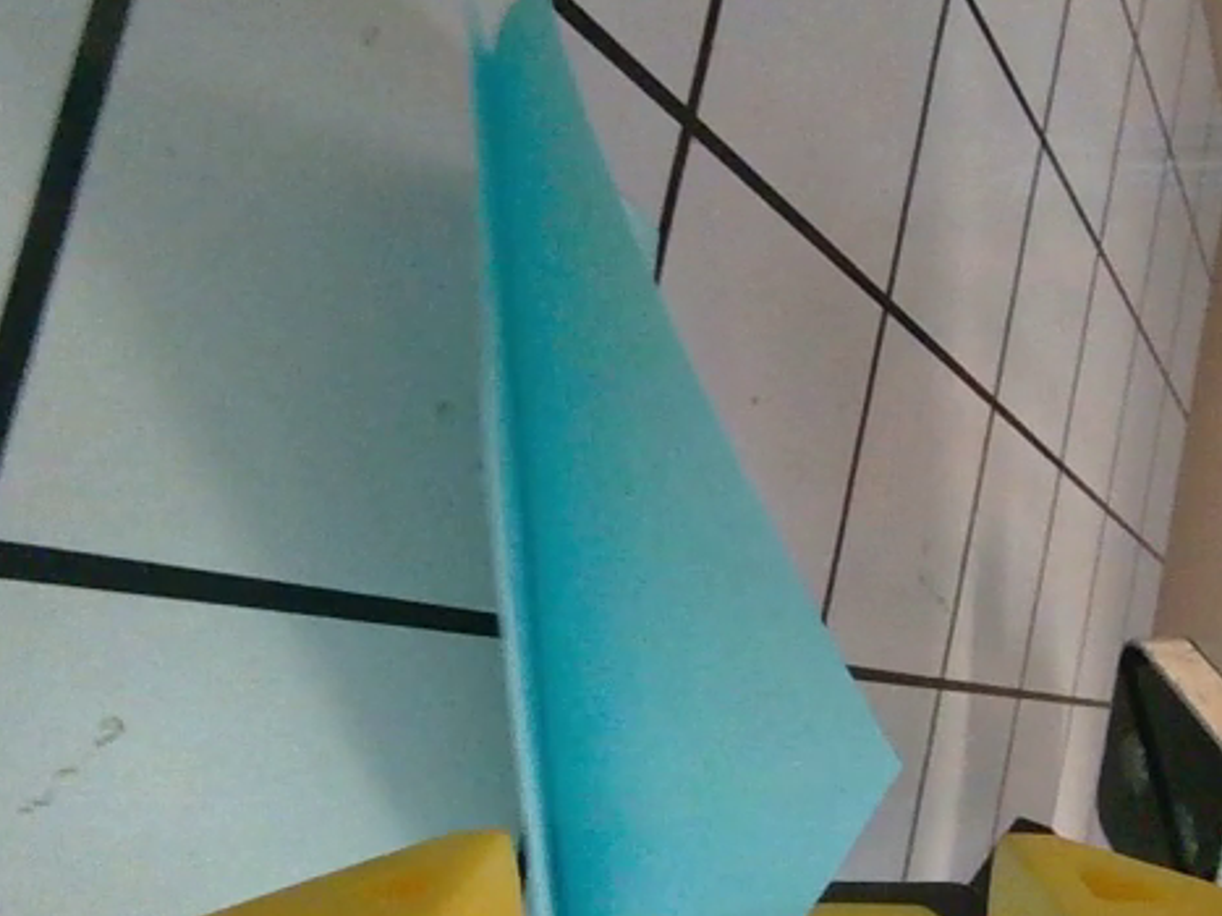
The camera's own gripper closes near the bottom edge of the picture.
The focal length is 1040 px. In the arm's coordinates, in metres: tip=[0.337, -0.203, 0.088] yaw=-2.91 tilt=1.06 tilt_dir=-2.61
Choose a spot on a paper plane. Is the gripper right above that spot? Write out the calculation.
Paper plane: at (639, 553)
Where the gripper would land: (232, 710)
Offset right in the picture ≈ 0.039 m
Offset up in the picture ≈ 0.018 m
Picture right, in the arm's axes = (cos(yaw), sin(yaw)) = (cos(-2.91), sin(-2.91)) = (-0.973, -0.230)
Picture up, in the arm's axes = (-sin(yaw), cos(yaw)) = (0.230, -0.973)
Move = offset right × picture right + offset up × picture up = 0.039 × (-0.973, -0.230) + 0.018 × (0.230, -0.973) = (-0.034, -0.026) m
Target = tip + move = (0.337, -0.203) + (-0.034, -0.026) = (0.303, -0.229) m
Distance to move = √((-0.034)² + (-0.026)²) = 0.043 m
Lined up (within 0.02 m)? 0.043 ≥ 0.02, so no
